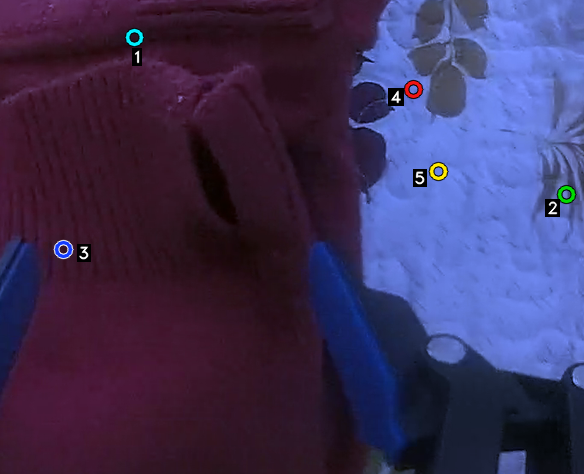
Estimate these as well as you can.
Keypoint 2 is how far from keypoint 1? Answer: 18.5cm
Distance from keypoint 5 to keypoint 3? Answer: 14.5cm
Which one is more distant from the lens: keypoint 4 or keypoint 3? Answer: keypoint 4
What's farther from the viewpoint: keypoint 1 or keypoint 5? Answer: keypoint 5
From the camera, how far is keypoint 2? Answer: 20.4cm
